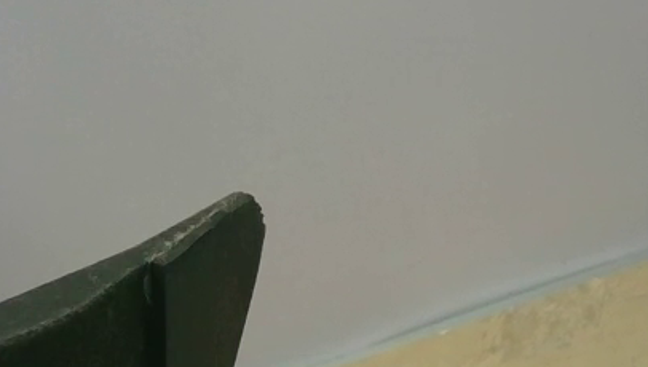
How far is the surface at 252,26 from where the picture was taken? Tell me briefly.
715 millimetres from the camera.
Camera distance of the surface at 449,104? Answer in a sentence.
The surface at 449,104 sits about 741 millimetres away.
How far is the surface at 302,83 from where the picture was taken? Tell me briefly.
Close to 744 millimetres.
